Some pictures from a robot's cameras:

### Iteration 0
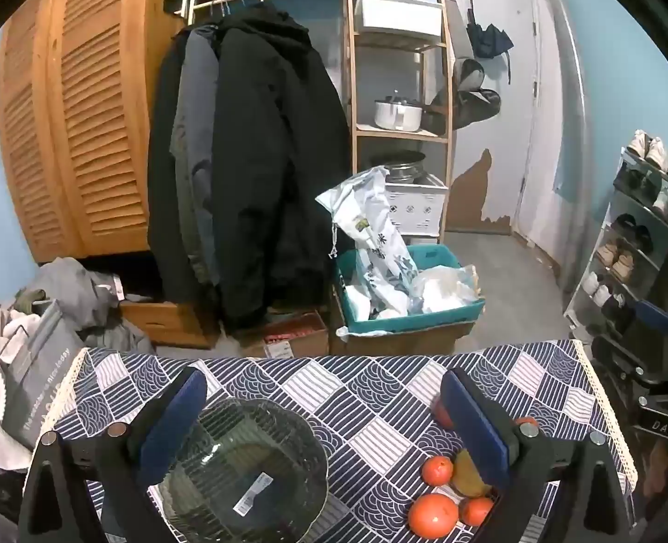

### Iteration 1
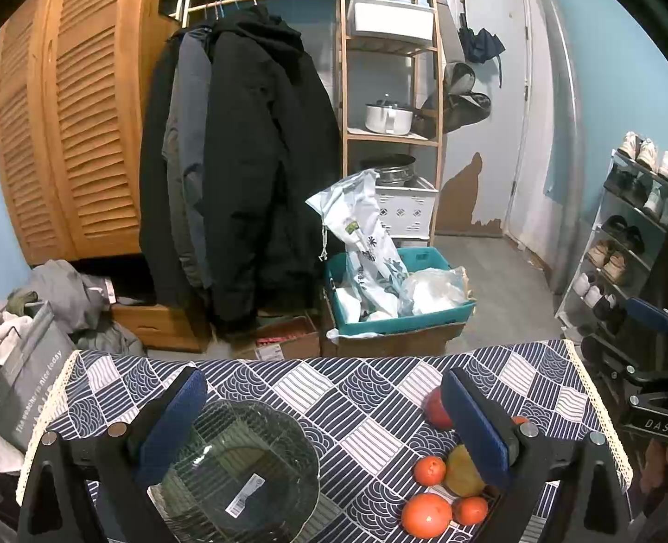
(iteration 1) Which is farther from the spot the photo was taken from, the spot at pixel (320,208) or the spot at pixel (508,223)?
It's the spot at pixel (508,223).
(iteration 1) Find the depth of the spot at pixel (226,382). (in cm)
44.3 centimeters, roughly.
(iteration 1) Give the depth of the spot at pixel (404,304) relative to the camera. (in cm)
About 67.6 centimeters from the camera.
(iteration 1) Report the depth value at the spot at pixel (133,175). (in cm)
Its depth is about 56.3 centimeters.
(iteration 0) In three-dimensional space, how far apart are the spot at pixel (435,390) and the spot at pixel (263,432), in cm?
~29.4 centimeters
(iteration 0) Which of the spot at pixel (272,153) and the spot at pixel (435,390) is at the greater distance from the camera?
The spot at pixel (272,153) is the farther one.
